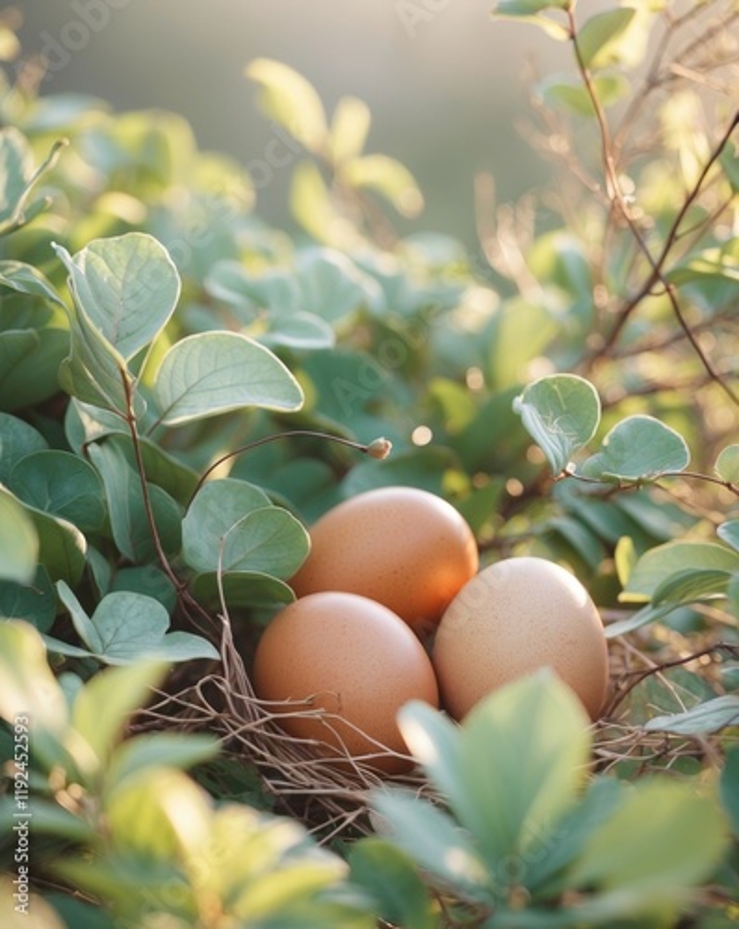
1. 0.03 metres of clearance, enough for the speckled egg at <344, 675>? Yes or no?
no
2. For a two-finger grasp, how wide is the green leaf at <522, 764>, in meters?
0.027
3. The brown egg at <392, 552>: how wide, in meters?
0.038
